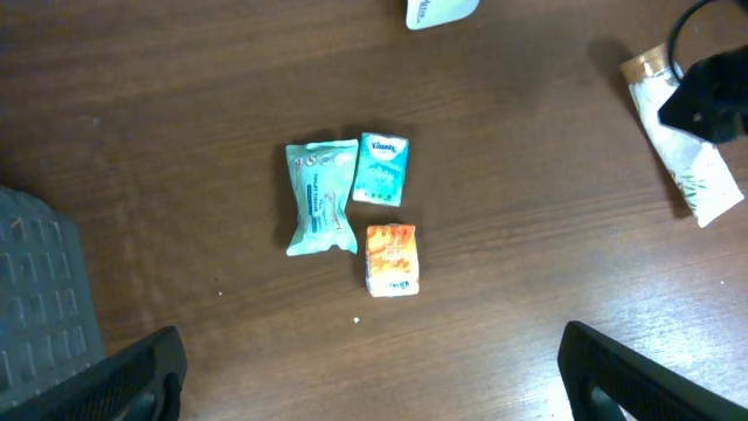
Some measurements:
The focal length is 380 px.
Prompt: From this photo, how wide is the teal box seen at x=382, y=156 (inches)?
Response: 2.0in.

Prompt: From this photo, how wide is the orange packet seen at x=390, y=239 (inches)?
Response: 2.1in.

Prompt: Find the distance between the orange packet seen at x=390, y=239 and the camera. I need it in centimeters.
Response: 40.7cm.

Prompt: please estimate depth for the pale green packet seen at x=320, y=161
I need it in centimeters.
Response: 39.5cm.

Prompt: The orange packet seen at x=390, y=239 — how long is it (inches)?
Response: 3.0in.

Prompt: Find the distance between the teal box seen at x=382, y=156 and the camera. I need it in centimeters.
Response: 41.2cm.

